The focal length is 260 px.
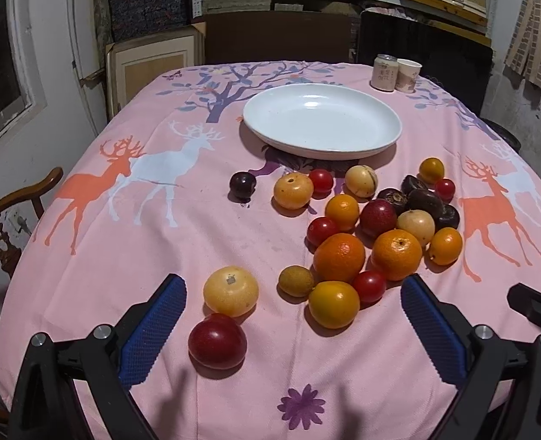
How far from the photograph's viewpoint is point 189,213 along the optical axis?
0.28 m

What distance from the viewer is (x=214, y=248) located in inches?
9.80

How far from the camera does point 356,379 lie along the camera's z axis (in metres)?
0.16

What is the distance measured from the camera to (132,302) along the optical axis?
205mm

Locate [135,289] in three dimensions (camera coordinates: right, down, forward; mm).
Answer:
(-125, 65, 214)

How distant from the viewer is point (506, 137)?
104.9 cm

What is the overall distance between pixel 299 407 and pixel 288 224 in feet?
0.58

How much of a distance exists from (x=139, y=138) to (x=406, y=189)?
40.8 cm

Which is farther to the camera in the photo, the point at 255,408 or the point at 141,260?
the point at 141,260

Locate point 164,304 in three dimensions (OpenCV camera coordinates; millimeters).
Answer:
(-42, 34, 94)

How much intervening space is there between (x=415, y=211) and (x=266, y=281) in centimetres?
16.1

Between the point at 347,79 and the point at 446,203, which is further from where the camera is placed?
the point at 347,79

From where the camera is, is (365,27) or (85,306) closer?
(85,306)

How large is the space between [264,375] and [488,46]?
204.9 cm

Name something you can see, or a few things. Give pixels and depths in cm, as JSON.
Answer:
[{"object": "dining table", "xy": [126, 247], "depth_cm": 24.8}]

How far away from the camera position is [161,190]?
1.010 feet

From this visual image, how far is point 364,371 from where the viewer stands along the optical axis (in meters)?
0.16

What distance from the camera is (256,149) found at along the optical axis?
366mm
